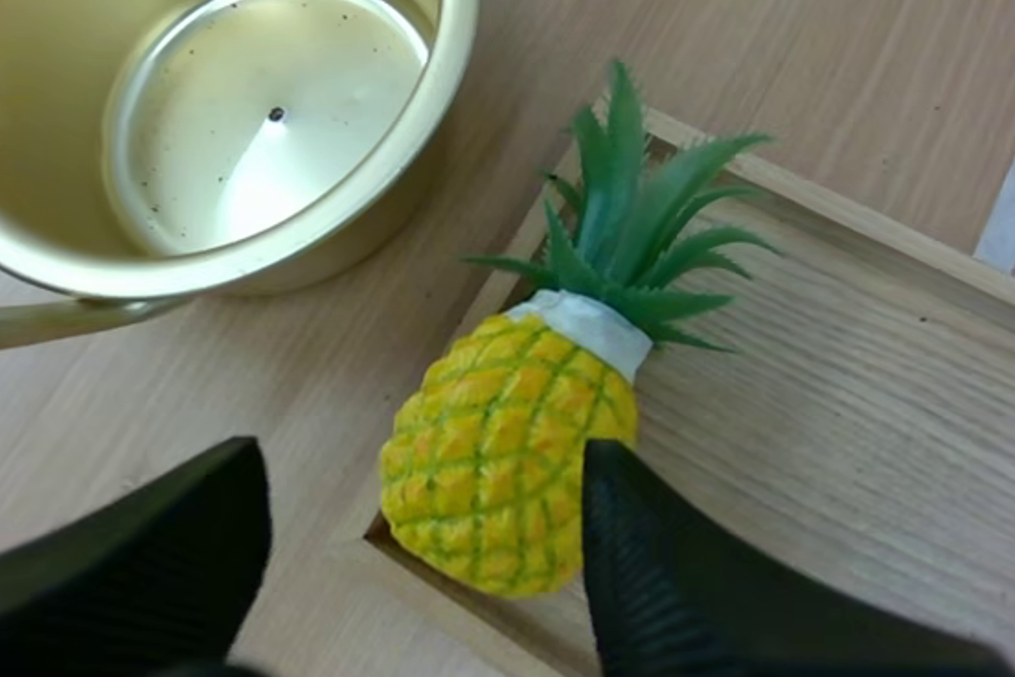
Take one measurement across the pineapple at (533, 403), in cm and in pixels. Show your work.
Actual span ≈ 11.9 cm
Edge pixels: (432, 566), (693, 148)
Apparent span = √((693 - 432)² + (566 - 148)²) = 493 px
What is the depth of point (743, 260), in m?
0.22
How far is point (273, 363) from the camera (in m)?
0.24
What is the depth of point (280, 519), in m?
0.22
